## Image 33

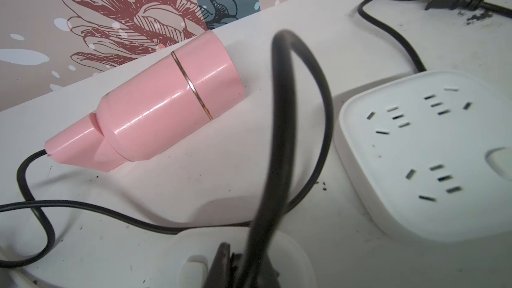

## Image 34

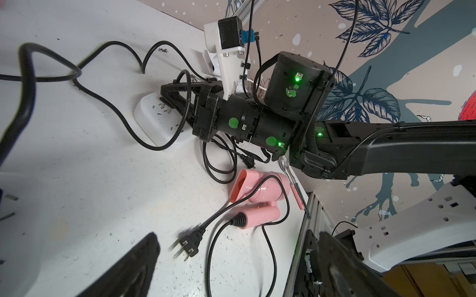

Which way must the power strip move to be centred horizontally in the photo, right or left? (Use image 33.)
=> left
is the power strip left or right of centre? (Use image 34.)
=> left
